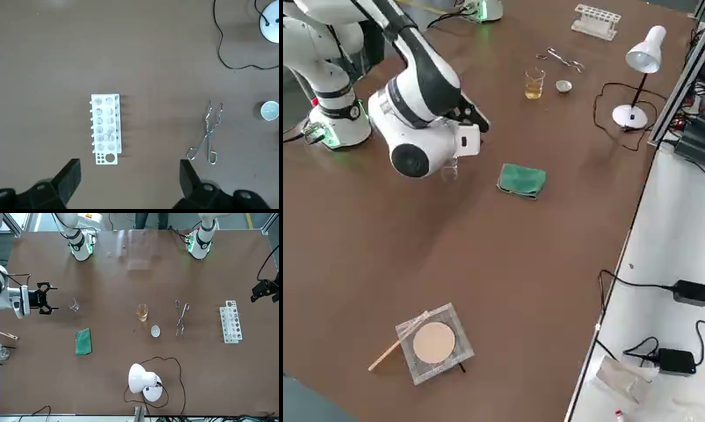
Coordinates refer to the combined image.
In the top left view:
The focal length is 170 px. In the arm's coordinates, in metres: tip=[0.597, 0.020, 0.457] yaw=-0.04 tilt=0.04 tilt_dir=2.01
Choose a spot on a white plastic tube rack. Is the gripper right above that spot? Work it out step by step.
White plastic tube rack: pixel (105, 129)
Spot straight below the gripper: (142, 109)
Error right in the image ≈ -0.111 m
Error up in the image ≈ -0.052 m
Image right, in the arm's axes = (cos(yaw), sin(yaw)) = (cos(-0.04), sin(-0.04)) = (0.999, -0.040)
Image up, in the arm's axes = (-sin(yaw), cos(yaw)) = (0.040, 0.999)
Move = error right * image right + error up * image up = -0.111 * (0.999, -0.040) + (-0.052) * (0.040, 0.999) = (-0.113, -0.048) m
New position = tip + move = (0.597, 0.020) + (-0.113, -0.048) = (0.484, -0.028) m
Length of the move = sqrt((-0.113)^2 + (-0.048)^2) = 0.123 m
Lined up (within 0.02 m)? 0.123 >= 0.02, so no
